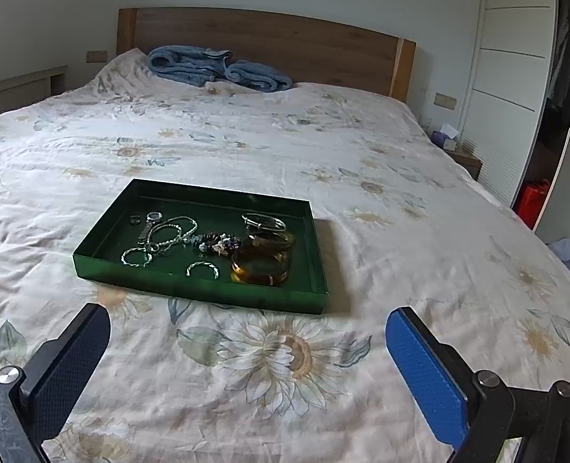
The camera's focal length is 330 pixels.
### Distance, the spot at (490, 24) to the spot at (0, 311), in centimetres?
255.2 centimetres

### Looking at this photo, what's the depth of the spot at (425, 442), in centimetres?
23.8 centimetres

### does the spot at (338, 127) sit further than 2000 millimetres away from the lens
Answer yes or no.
no

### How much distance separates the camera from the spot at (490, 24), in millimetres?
1505 millimetres

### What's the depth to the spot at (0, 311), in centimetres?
25.3 centimetres

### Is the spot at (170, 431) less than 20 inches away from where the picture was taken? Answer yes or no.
yes

